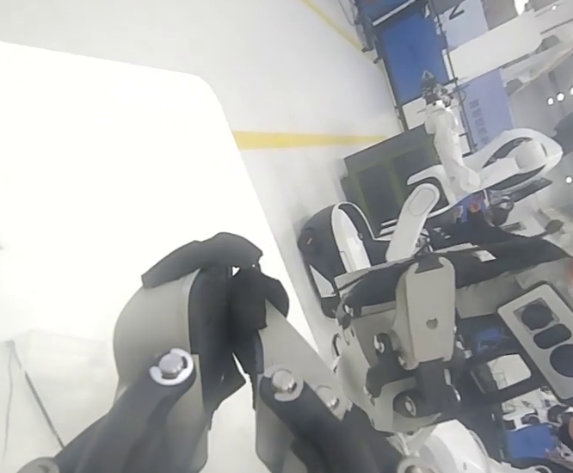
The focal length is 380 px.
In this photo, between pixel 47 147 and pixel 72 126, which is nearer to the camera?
pixel 47 147

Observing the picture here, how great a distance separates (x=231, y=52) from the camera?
2408 millimetres

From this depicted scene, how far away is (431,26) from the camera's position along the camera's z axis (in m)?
6.487

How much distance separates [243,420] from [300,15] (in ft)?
13.524

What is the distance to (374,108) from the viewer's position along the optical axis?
583.4 centimetres

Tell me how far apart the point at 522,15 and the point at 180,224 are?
7592 millimetres

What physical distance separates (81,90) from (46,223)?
17.8cm

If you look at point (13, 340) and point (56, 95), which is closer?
point (13, 340)

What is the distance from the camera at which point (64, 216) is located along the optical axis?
36.0 centimetres

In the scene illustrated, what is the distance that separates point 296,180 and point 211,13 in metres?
1.093

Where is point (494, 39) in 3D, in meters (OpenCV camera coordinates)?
(3.008, -2.854, 6.640)

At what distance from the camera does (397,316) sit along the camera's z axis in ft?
0.587

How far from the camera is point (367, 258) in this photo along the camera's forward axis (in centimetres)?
243.1

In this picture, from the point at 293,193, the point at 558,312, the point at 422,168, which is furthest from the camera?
the point at 422,168

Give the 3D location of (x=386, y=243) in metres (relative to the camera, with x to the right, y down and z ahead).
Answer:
(0.590, 0.071, 2.467)

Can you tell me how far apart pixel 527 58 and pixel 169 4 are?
6807 millimetres

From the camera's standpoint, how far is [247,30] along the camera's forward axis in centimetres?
271.9

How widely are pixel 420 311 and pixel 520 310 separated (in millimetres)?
121

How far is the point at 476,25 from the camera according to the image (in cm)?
660.0

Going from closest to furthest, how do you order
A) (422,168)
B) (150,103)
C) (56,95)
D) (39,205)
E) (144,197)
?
(39,205) → (56,95) → (144,197) → (150,103) → (422,168)

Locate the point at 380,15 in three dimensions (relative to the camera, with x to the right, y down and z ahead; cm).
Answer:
(131.1, -321.0, 642.1)

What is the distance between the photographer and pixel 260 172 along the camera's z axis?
2300 millimetres

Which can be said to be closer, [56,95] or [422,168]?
[56,95]
